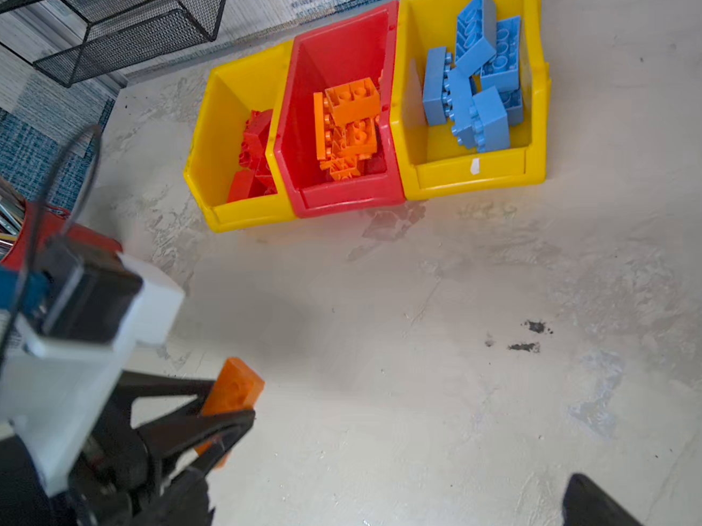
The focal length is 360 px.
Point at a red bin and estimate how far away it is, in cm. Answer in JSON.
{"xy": [346, 52], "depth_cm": 39.7}
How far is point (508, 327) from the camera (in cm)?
30.4
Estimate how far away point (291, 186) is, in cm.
36.8
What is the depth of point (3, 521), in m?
0.15
